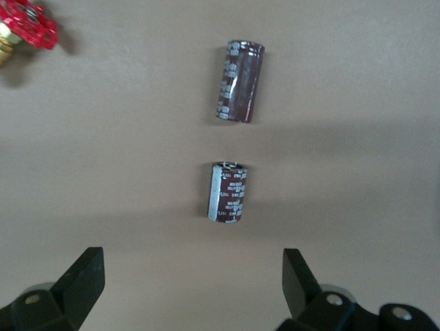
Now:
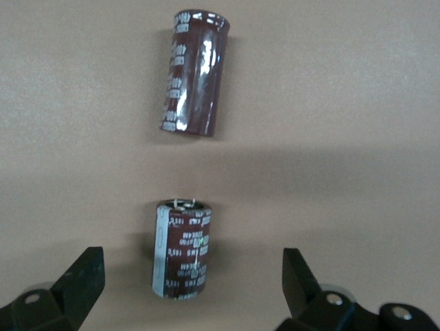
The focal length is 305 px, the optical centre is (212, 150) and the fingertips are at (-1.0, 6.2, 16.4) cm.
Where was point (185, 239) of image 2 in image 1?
[231, 186]
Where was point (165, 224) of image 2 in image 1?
[219, 177]
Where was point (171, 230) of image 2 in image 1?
[222, 180]
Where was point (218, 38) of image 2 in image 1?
[257, 59]
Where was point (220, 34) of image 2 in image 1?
[258, 56]
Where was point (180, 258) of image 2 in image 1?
[227, 198]
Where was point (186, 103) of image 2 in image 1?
[235, 102]
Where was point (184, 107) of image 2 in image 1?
[233, 104]
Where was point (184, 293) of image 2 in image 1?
[228, 219]
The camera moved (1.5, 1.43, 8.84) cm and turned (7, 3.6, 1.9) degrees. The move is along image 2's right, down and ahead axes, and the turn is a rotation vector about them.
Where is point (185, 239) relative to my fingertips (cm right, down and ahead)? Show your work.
In image 1: (231, 186)
Lens distortion: small
With the camera's turn undone = (231, 186) rotated by (-7, -3.6, -1.9) degrees = (214, 224)
Parallax in x = 214 - 185 = 29 px
Pixels from centre = 214 - 212 = 2 px
Depth = (focal length * move right - pixels from centre * move ahead) / parallax = (305 * 1.5 - 2 * 8.84) / 29 = (457.5 - 17.68) / 29 = 439.82 / 29 = 15.2 cm
Right of the camera = (x - centre x) * depth / focal length = (185 - 212) * 15.2 / 305 = -1.3 cm
Down from the camera = (y - centre y) * depth / focal length = (239 - 150) * 15.2 / 305 = 4.4 cm
Offset = (right, down, depth) - fingertips = (-1.3, 4.4, 15.2) - (-1.0, 6.2, 16.4) = (-0.3, -1.8, -1.2) cm
Is that point where the fingertips would close? no
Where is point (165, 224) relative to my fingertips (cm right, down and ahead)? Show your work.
In image 1: (219, 177)
Lens distortion: small
With the camera's turn undone = (219, 177) rotated by (-7, -3.6, -1.9) degrees = (201, 215)
Parallax in x = 201 - 165 = 36 px
Pixels from centre = 201 - 212 = -11 px
Depth = (focal length * move right - pixels from centre * move ahead) / parallax = (305 * 1.5 - (-11) * 8.84) / 36 = (457.5 - (-97.24)) / 36 = 554.74 / 36 = 15.4 cm
Right of the camera = (x - centre x) * depth / focal length = (165 - 212) * 15.4 / 305 = -2.4 cm
Down from the camera = (y - centre y) * depth / focal length = (224 - 150) * 15.4 / 305 = 3.7 cm
Offset = (right, down, depth) - fingertips = (-2.4, 3.7, 15.4) - (-1.0, 6.2, 16.4) = (-1.4, -2.5, -1.0) cm
Is that point where the fingertips would close? no
